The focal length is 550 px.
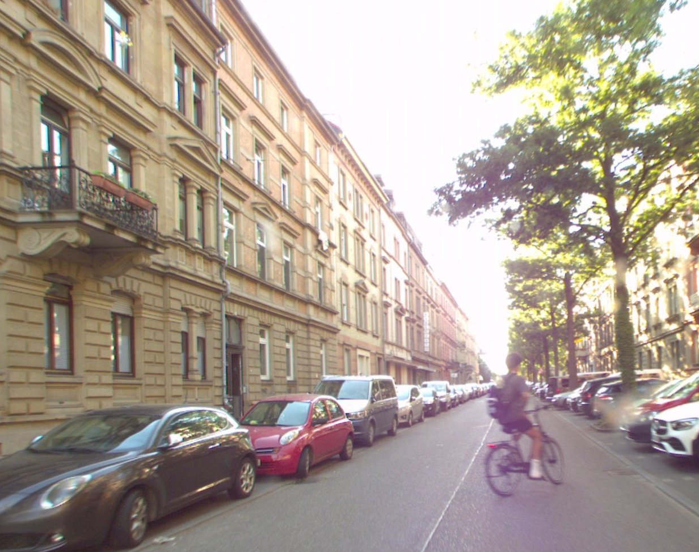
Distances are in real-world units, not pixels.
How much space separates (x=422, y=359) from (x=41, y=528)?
51041 millimetres

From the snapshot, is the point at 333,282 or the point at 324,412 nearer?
the point at 324,412

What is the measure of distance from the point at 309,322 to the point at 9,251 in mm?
14917

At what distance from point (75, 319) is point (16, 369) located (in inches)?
76.6

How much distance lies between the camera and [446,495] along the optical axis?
7.00m

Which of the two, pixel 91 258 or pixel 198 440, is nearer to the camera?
pixel 198 440

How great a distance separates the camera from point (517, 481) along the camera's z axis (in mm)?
7341

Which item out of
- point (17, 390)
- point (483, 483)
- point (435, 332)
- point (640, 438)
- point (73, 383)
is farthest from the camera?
point (435, 332)

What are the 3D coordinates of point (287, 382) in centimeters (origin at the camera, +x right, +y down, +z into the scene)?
(-243, 444, 2386)

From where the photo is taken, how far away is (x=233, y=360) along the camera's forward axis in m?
20.8

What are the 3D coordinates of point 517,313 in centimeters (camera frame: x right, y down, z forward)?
(1714, 343, 5439)

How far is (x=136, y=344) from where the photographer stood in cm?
1571

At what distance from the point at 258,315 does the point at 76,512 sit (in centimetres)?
1651

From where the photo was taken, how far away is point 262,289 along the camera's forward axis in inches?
900

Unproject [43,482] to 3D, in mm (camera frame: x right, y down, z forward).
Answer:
(-2760, 1941, 5707)

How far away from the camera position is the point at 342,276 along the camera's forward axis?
3260 cm

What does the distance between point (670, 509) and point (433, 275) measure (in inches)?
2450

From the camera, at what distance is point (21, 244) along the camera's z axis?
41.5 feet

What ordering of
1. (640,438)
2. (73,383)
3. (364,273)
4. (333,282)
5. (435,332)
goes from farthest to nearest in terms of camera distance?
(435,332)
(364,273)
(333,282)
(73,383)
(640,438)

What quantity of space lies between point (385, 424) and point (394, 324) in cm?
2816

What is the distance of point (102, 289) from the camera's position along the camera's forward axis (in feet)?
48.1

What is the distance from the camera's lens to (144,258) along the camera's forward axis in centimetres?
1428

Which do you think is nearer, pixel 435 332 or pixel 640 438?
pixel 640 438
